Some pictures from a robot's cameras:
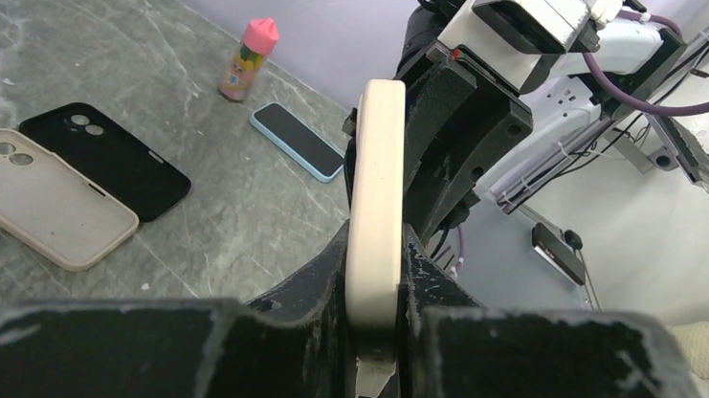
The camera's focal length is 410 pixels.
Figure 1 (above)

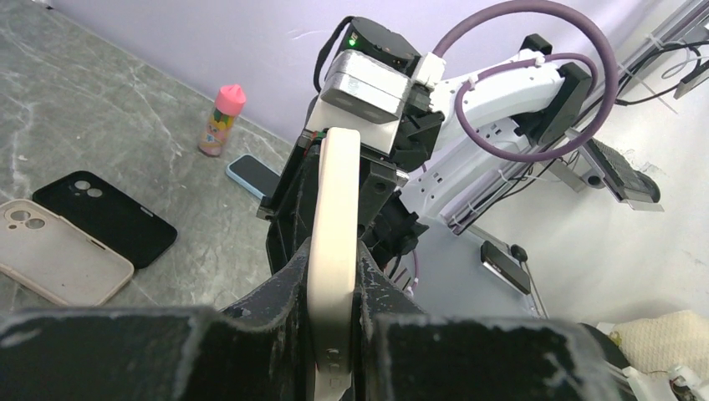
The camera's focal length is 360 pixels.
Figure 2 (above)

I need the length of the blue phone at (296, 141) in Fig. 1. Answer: 15.2 cm
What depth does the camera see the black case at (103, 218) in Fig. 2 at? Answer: 44.2 cm
